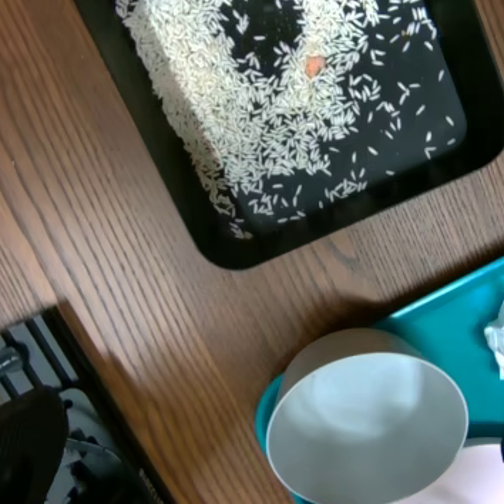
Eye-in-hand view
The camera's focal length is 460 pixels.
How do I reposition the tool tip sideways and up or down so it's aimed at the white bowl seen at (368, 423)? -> Right 0.058 m / down 0.181 m.
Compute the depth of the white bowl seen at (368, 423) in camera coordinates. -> ~0.325 m.
